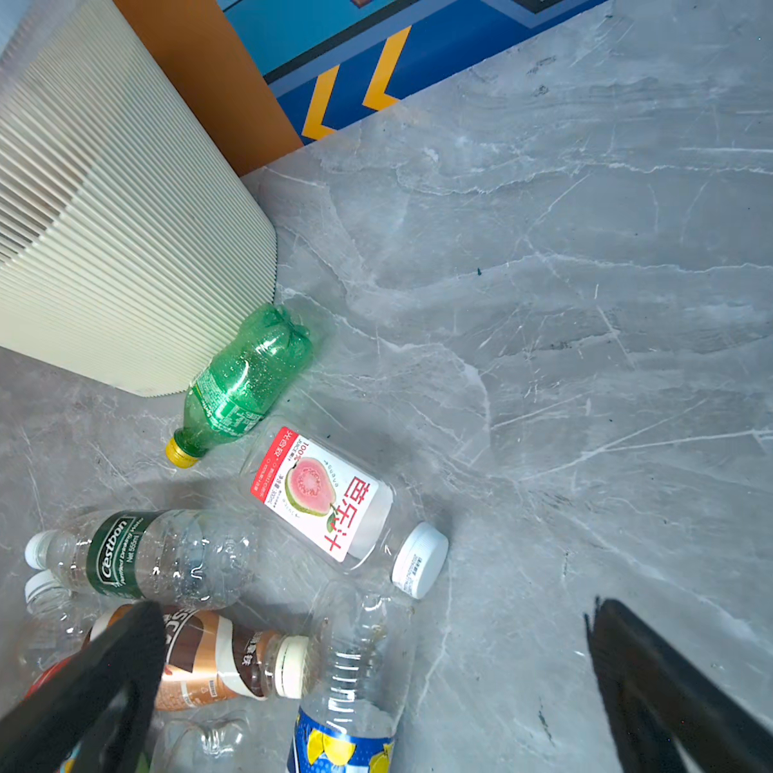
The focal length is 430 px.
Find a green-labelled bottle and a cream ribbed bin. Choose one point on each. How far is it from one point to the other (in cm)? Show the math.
Green-labelled bottle: at (250, 372), depth ~ 34.9 cm
Cream ribbed bin: at (75, 234), depth ~ 27.4 cm
Gap across the image ~ 12.0 cm
Depth gap = 34.9 - 27.4 = 7.5 cm
Distance = sqrt(gap across the image**2 + depth gap**2) = sqrt(12.0**2 + 7.5**2) = 14.2 cm
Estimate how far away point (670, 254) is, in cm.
30.4
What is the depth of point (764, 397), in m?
0.252
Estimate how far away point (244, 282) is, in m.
0.407
